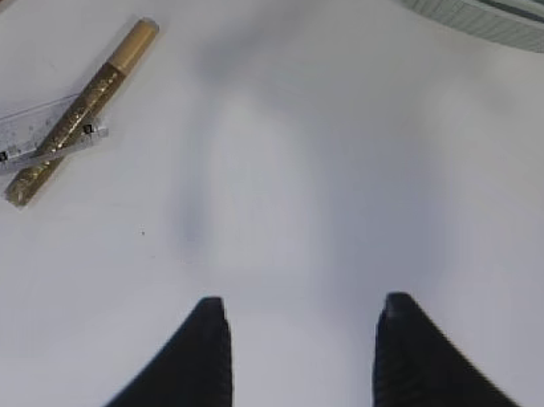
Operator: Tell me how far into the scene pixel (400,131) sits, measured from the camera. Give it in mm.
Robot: Approx. 389 mm.
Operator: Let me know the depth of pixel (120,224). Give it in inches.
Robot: Approx. 15.4 in.
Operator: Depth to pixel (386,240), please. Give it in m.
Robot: Approx. 0.387 m.
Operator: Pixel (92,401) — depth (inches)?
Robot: Approx. 15.3 in.
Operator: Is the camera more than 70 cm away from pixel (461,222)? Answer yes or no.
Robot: No.
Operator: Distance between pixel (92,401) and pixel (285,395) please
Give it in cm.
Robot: Approx. 11.1 cm.
